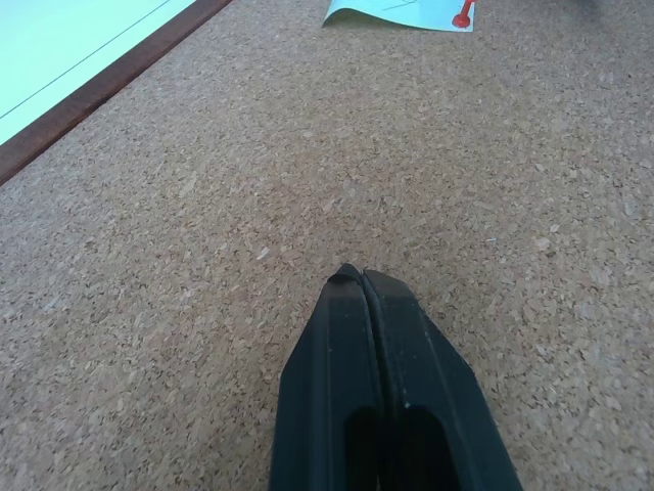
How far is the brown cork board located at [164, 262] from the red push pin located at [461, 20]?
About 7in.
